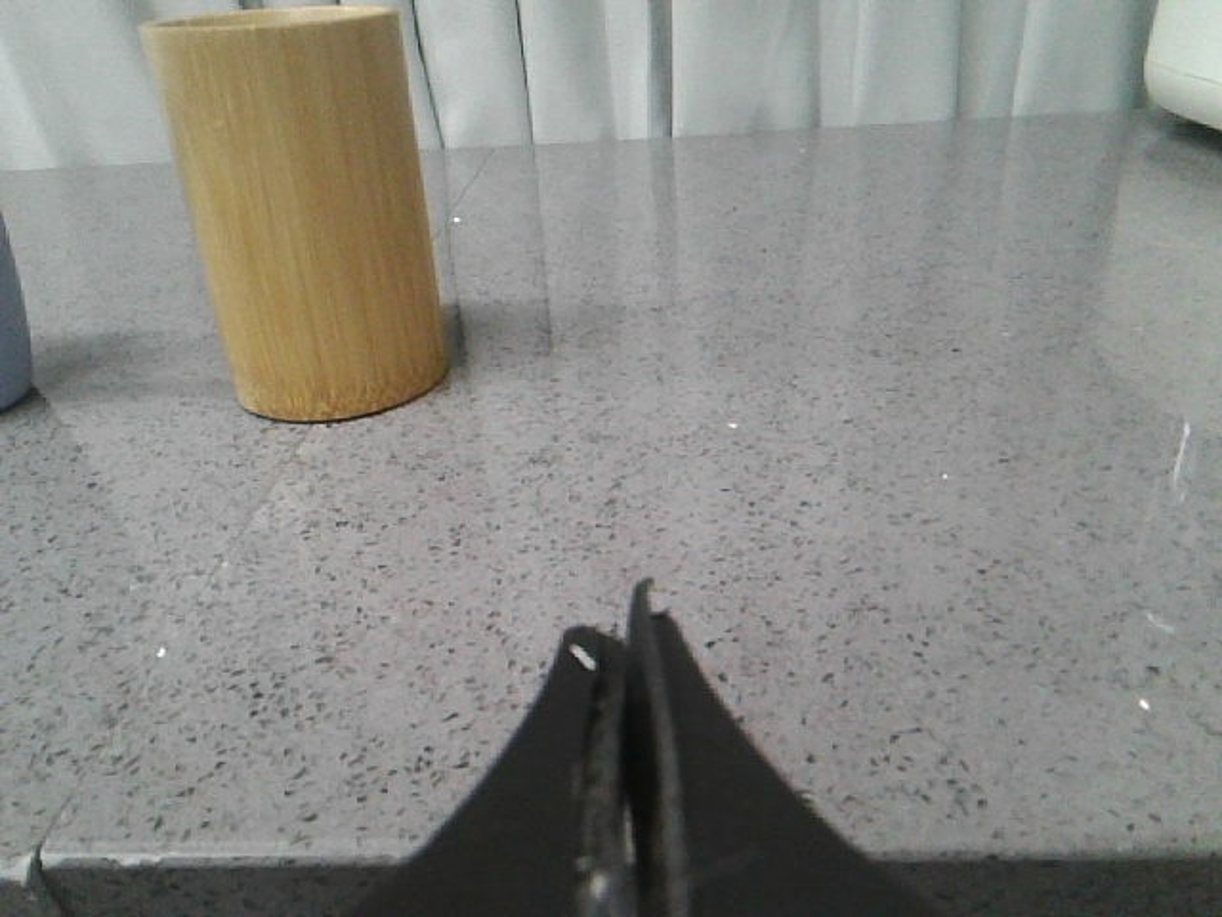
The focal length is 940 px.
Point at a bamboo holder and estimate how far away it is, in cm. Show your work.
Pixel: (287, 100)
Opposite edges: (195, 228), (423, 194)
Size in pixels = sqrt((423 - 195)**2 + (228 - 194)**2) = 231 px
Real size ~ 7.6 cm
Depth = focal length * real size / size in pixels = 940 * 7.6 / 231 = 30.9 cm
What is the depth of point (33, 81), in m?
0.723
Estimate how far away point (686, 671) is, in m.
0.098
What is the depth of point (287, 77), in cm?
28.3
